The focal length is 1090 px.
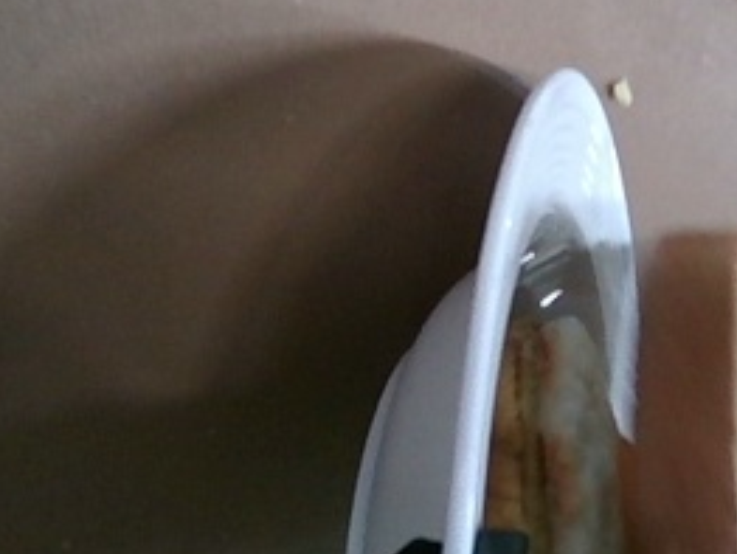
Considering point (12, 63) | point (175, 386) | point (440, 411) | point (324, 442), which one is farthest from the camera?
point (324, 442)

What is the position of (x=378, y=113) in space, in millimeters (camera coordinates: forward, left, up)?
(219, -2, 33)

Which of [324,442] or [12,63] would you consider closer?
[12,63]

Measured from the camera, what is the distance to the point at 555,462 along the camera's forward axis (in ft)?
0.681

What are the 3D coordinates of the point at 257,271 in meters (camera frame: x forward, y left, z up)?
(0.210, 0.020, 0.001)

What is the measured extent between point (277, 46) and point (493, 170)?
0.252ft

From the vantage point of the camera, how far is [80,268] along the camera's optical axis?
0.182 m

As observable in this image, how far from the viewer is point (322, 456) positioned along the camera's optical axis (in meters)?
0.244

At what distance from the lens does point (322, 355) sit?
0.763ft

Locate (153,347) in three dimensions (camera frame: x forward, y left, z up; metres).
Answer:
(0.199, 0.037, -0.012)

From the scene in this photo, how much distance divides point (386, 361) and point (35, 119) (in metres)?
0.108

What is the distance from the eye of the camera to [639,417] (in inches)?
8.69

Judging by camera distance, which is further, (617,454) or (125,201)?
(617,454)

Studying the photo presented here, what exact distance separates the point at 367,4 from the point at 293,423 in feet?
0.287

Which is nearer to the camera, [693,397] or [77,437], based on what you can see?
[77,437]

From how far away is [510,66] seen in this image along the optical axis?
0.244m

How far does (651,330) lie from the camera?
9.67 inches

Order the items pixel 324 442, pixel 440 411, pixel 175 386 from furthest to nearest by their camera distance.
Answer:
pixel 324 442 > pixel 175 386 > pixel 440 411

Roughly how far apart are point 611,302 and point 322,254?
0.213ft

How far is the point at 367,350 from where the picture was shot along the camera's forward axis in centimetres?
24.3

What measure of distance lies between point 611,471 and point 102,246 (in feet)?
0.334

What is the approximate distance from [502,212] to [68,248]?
0.069m

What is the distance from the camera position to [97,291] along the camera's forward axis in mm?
186
